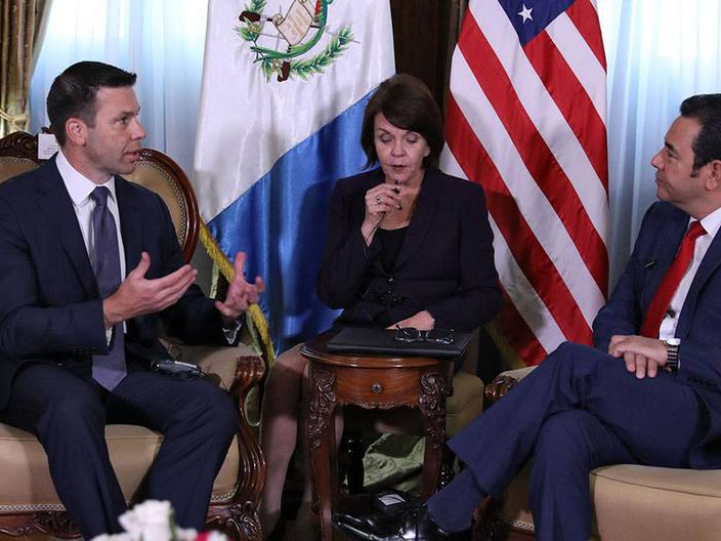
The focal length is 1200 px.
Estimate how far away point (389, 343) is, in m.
3.188
